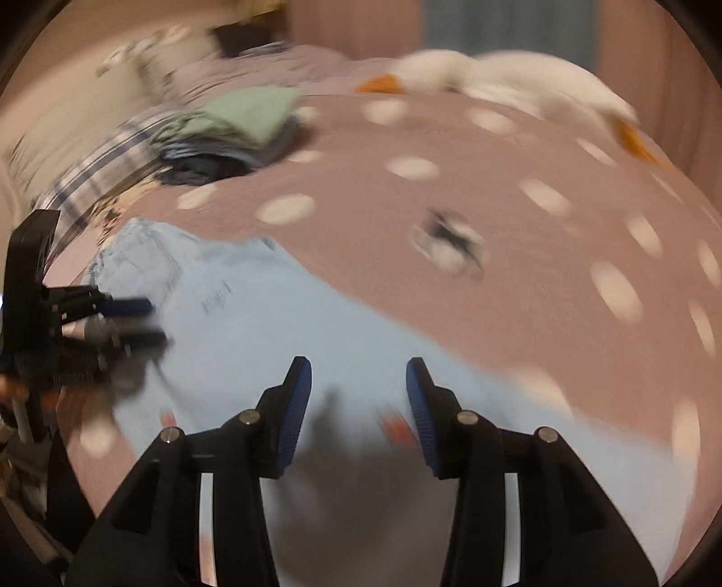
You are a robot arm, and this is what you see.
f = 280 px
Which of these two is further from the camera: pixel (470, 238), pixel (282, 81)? pixel (282, 81)
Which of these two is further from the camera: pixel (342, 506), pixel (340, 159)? pixel (340, 159)
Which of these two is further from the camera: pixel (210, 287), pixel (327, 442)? pixel (210, 287)
